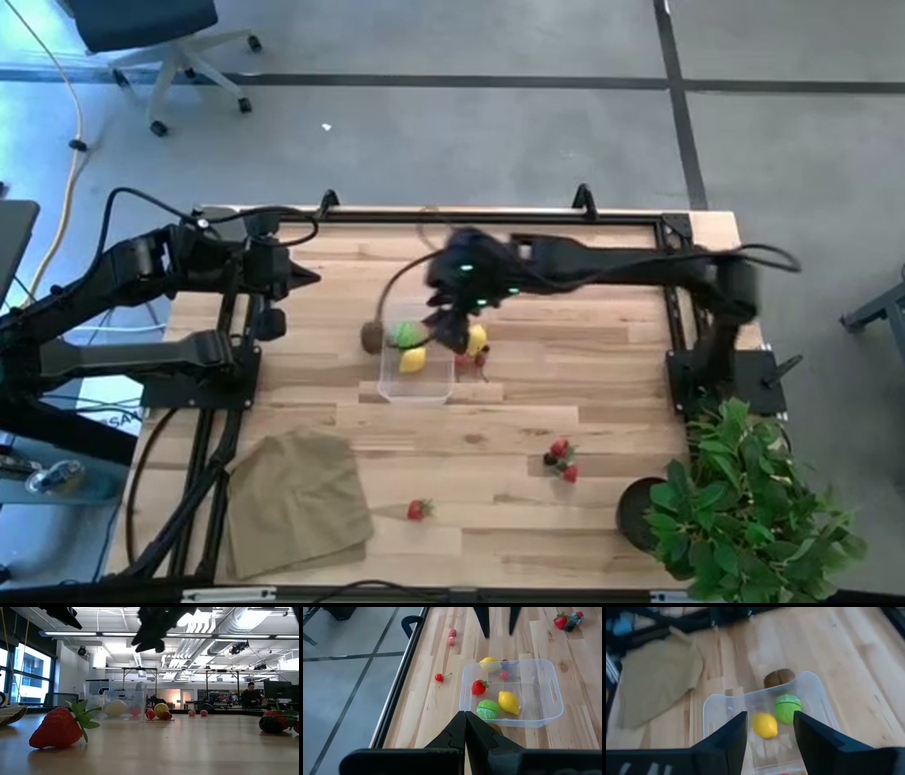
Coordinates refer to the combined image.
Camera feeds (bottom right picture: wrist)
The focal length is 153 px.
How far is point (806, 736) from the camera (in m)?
0.084
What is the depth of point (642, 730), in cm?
35.1
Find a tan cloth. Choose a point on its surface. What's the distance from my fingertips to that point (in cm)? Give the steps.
Where the fingertips would meet: at (772, 717), depth ~ 10.9 cm
Tan cloth: at (655, 677), depth ~ 40.0 cm
Ahead = object depth - fingertip depth = 40.0 - 10.9 = 29.1 cm
Right of the fingertips ~ -28.3 cm
Down from the fingertips ~ -5.7 cm
Straight-line distance = sqrt(ahead**2 + right**2 + down**2) = sqrt(29.1**2 + (-28.3)**2 + (-5.7)**2) = 41.0 cm
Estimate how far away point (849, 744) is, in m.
0.060
